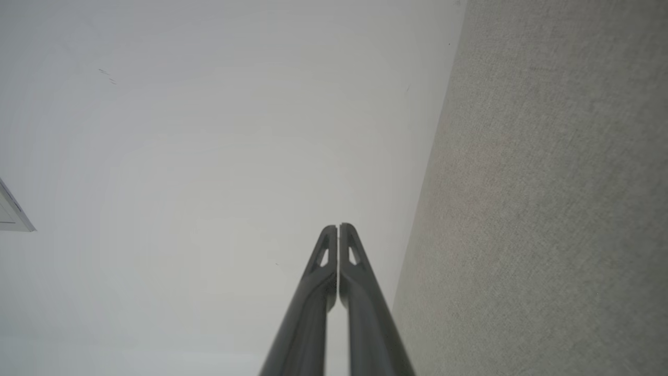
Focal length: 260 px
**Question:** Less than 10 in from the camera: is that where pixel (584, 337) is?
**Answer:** yes

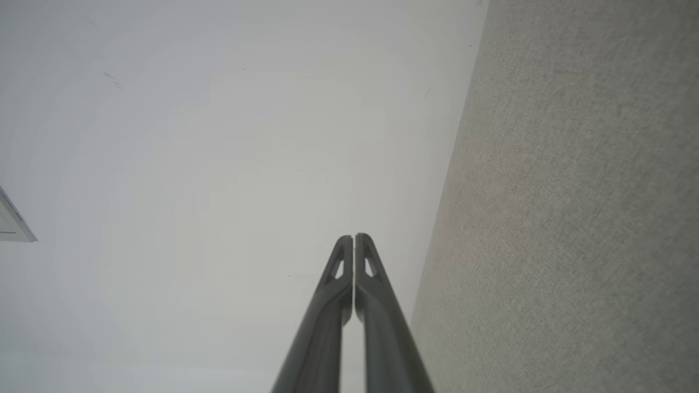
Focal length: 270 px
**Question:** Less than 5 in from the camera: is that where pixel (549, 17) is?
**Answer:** no

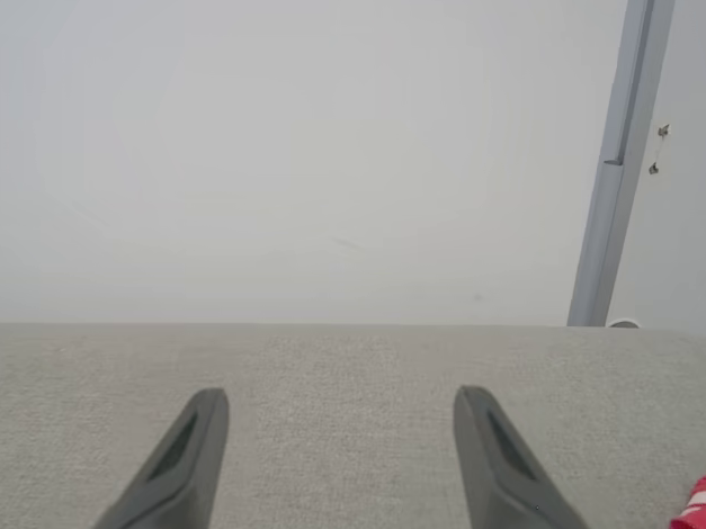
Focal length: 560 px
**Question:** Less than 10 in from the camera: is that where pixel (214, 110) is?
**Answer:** no

